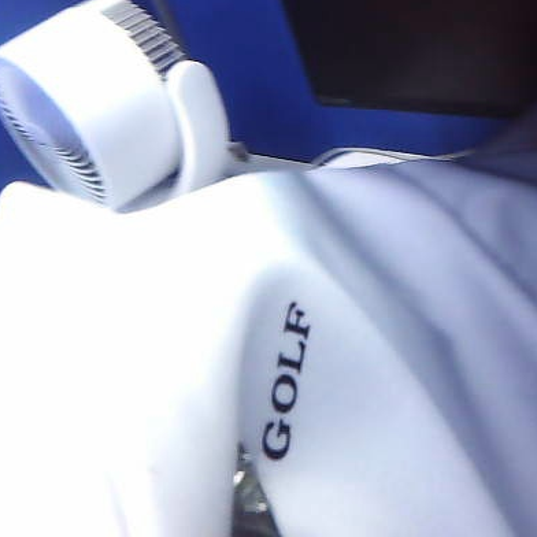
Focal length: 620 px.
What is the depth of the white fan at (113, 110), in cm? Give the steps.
Physical size ≈ 21.2 cm
Edges: (63, 10), (153, 189)
Apparent size = √((153 - 63)² + (189 - 10)²) = 200 px
Depth = focal length · physical size / apparent size = 620 · 21.2 / 200 = 65.7 cm
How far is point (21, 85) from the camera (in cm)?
65.3
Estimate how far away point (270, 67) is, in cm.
82.1
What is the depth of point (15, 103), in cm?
66.5
